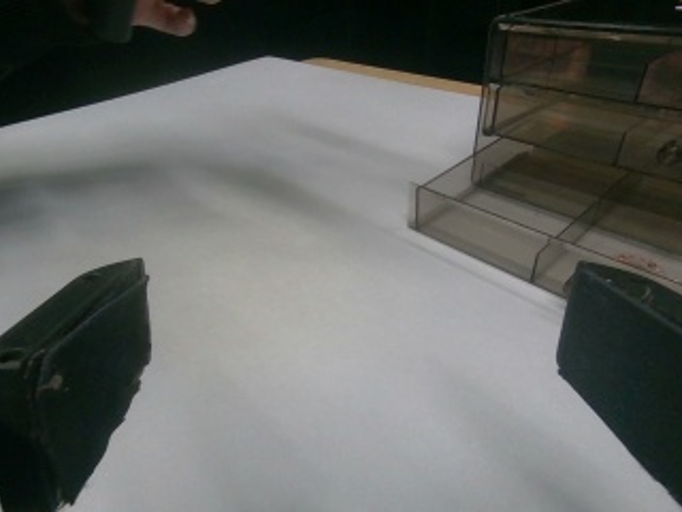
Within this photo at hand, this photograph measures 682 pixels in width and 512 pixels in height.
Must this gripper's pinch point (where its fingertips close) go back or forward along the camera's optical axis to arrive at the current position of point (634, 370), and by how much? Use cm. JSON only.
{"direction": "back", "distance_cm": 3.8}

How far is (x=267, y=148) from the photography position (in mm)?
399

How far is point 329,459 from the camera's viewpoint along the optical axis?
164mm

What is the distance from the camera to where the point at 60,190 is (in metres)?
0.35

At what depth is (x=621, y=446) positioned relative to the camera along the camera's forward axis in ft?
0.55

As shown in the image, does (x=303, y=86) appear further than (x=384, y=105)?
Yes

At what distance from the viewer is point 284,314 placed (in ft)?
0.74

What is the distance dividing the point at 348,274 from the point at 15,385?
0.656 ft

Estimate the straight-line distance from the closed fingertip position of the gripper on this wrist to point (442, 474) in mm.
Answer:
88

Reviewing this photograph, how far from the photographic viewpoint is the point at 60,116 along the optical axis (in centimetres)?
50.9

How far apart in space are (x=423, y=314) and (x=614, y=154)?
0.13m

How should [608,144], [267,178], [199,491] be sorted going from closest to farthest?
[199,491] < [608,144] < [267,178]

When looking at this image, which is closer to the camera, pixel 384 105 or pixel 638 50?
pixel 638 50

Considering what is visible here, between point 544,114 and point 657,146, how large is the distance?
0.06 metres

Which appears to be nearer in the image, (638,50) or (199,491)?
(199,491)

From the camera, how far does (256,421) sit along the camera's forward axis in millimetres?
177

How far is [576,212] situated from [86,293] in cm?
27.4

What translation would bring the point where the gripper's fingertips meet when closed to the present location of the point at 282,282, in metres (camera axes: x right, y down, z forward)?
(-0.032, 0.008, 0.133)

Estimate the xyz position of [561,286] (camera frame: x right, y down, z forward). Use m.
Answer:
(0.102, 0.014, 0.224)

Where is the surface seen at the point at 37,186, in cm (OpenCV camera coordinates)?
(-24.6, -5.6, 35.5)

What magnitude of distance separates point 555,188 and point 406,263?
10.4 centimetres

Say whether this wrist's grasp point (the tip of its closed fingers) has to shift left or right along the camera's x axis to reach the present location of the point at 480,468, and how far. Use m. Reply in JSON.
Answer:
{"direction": "right", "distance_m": 0.047}

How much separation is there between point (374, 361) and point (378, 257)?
0.08 meters

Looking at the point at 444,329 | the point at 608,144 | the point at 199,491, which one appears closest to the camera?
the point at 199,491

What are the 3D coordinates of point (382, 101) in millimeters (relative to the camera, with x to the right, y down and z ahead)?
(43, -162, 489)

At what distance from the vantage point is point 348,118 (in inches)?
17.73

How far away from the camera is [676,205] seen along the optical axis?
24.2cm
